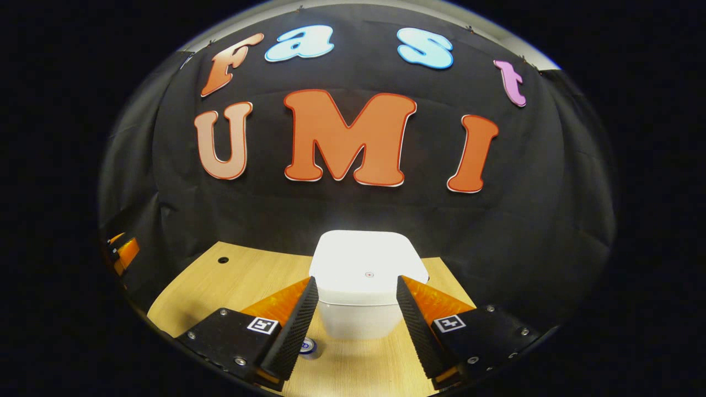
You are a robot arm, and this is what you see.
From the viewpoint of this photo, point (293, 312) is 86 mm away.
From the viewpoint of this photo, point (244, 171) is 497 mm away.
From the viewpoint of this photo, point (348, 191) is 534 mm away.
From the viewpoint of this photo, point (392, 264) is 291 mm away.
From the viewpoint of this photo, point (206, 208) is 575 mm away.
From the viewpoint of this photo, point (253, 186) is 526 mm away.
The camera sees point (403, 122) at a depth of 427 mm.
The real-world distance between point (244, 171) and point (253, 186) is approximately 67 mm.
